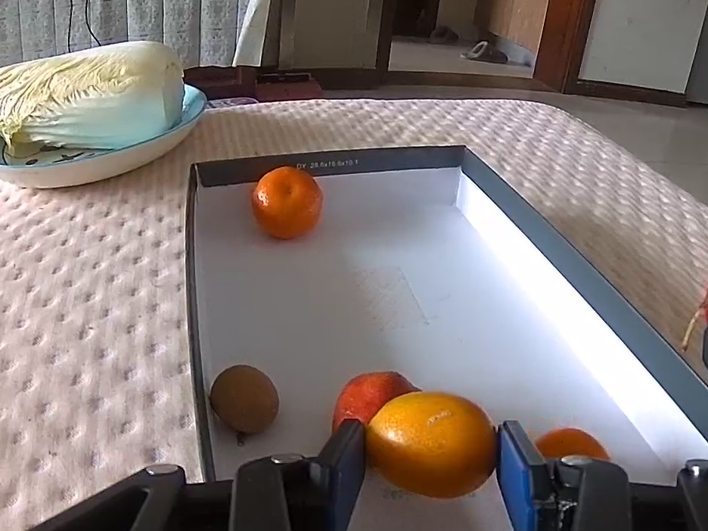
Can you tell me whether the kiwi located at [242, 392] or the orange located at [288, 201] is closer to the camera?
the kiwi
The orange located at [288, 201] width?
39 mm
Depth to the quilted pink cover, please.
233 mm
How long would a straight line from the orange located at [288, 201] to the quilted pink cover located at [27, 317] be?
155 mm
